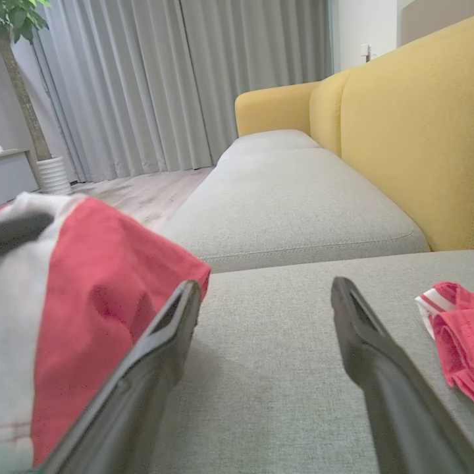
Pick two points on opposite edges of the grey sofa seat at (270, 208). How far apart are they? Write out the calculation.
True span ≈ 49.1 cm
Edges: (171, 218), (387, 197)
Span in pixels = sqrt((387 - 171)^2 + (218 - 197)^2) = 217 px
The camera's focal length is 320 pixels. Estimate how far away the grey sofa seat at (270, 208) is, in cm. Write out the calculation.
Depth = focal length * true span / span in pixels = 320 * 49.1 / 217 = 72.4 cm
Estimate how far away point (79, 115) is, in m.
3.40
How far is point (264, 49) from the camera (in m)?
3.12
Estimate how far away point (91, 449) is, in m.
0.06
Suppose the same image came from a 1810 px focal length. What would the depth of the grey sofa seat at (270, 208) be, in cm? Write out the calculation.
Depth = focal length * true span / span in pixels = 1810 * 49.1 / 217 = 409.5 cm
